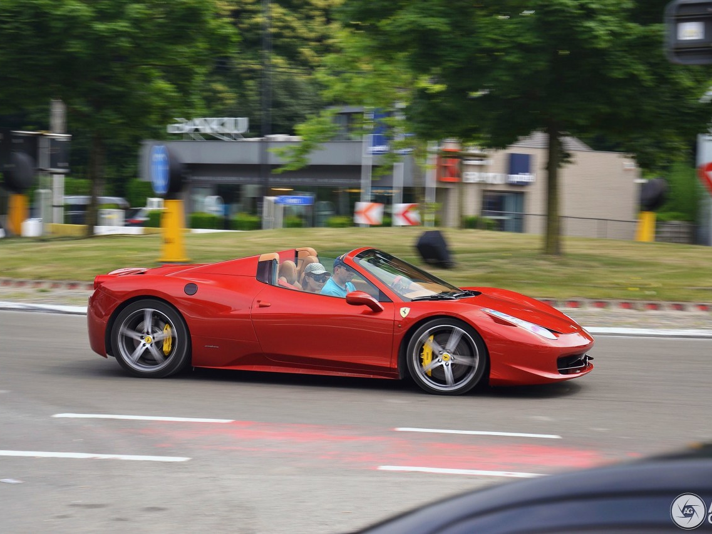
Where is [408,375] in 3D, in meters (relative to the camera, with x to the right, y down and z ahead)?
(0.44, 0.92, 7.58)

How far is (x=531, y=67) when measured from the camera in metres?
14.4

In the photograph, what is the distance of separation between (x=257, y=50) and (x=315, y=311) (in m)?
52.6

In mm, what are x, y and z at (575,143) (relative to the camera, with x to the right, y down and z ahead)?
(11238, -6339, 46083)

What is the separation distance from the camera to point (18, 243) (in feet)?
77.0

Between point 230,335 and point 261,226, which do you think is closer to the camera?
point 230,335

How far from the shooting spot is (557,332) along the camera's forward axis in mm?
7251

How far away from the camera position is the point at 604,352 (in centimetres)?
971

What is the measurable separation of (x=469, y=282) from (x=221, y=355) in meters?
8.51

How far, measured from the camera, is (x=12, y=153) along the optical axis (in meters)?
28.8

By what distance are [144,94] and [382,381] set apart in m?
17.6

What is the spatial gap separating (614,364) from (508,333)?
241 centimetres

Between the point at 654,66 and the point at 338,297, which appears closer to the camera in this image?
the point at 338,297

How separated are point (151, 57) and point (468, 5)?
34.5 ft

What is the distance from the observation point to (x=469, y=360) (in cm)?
722

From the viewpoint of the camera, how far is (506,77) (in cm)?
1442

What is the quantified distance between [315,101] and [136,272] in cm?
4972

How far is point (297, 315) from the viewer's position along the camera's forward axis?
294 inches

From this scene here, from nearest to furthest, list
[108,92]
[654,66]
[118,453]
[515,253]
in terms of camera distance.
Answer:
[118,453] < [654,66] < [515,253] < [108,92]

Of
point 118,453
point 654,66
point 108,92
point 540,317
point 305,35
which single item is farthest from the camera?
point 305,35

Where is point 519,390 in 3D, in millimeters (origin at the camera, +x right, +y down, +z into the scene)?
(1389, 1048, 7663)

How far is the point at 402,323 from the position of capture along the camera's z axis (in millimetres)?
7240
